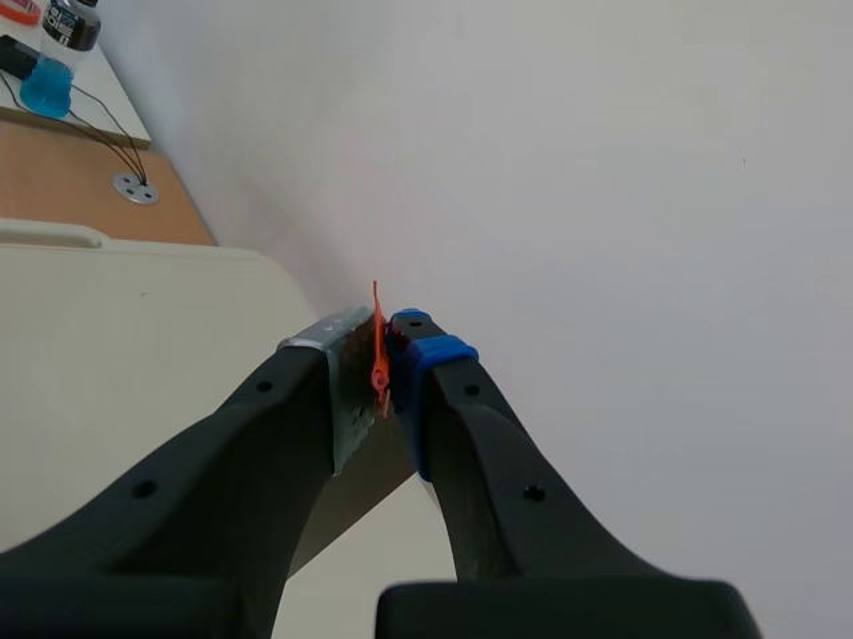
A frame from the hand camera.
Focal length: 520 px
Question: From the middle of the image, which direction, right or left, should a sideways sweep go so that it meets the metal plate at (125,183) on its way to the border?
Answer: Left.

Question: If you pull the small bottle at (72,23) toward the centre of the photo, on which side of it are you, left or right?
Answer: Right.

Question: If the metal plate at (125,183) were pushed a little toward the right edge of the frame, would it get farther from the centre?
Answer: No.

